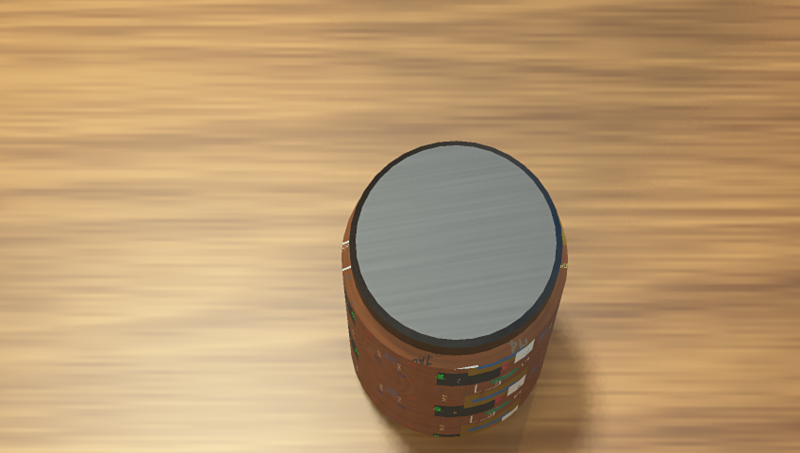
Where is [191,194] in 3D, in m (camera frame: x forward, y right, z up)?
(0.863, -0.075, 0.011)

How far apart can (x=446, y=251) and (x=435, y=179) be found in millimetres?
22

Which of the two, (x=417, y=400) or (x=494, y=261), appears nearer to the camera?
(x=494, y=261)

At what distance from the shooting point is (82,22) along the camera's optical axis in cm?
88.0

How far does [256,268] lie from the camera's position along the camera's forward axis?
856 millimetres

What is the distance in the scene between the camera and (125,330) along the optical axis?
0.850 meters

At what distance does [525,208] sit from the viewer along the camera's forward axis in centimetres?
71.1

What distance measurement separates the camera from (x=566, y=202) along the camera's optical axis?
33.93 inches

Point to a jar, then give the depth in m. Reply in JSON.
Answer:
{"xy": [452, 286], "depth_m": 0.705}

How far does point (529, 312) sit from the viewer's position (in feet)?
2.309

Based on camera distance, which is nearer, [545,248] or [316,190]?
[545,248]

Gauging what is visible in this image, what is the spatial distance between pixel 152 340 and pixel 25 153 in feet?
0.275

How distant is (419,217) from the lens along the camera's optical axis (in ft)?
2.330

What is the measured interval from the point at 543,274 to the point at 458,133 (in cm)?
17.1

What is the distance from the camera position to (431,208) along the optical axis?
0.711 metres

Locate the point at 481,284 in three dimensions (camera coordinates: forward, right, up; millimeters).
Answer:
(705, 24, -17)

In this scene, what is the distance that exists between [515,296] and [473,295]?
1.2cm

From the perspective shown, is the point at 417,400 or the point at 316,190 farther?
the point at 316,190
